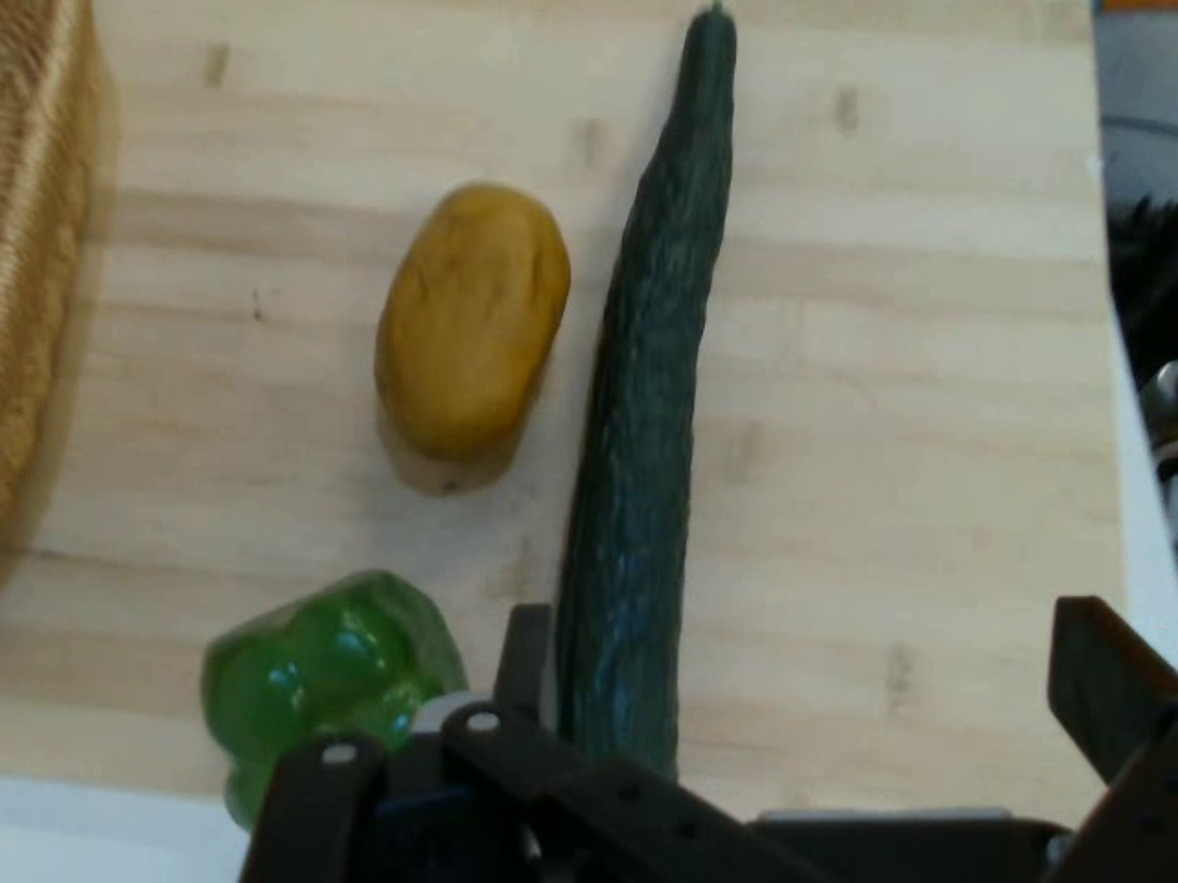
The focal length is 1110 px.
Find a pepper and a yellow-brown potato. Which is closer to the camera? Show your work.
Pepper: pixel (358, 653), depth ≈ 29.2 cm
Yellow-brown potato: pixel (481, 286), depth ≈ 34.0 cm
Compare the depths: 29.2 < 34.0
Closer to the camera: pepper
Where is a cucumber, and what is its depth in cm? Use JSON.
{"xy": [619, 615], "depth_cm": 32.1}
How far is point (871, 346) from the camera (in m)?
0.388
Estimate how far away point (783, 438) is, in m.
0.378
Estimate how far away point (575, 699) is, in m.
0.314
